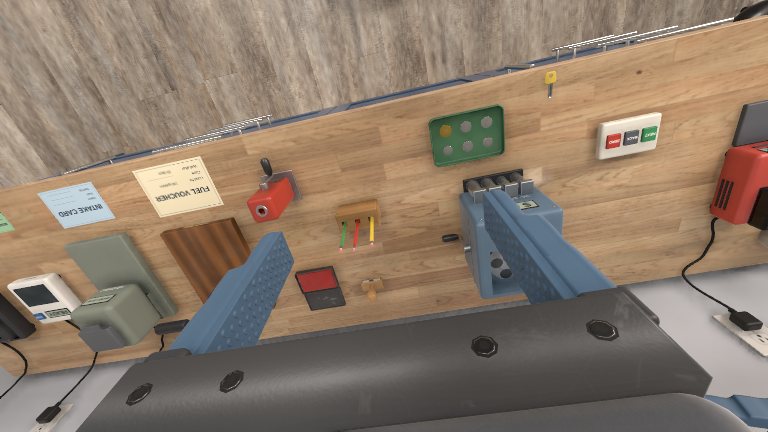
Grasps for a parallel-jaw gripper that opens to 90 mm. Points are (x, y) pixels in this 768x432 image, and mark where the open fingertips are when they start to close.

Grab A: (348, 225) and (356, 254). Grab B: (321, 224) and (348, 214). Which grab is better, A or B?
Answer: A

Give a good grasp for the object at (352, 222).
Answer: [[335, 245], [360, 235]]

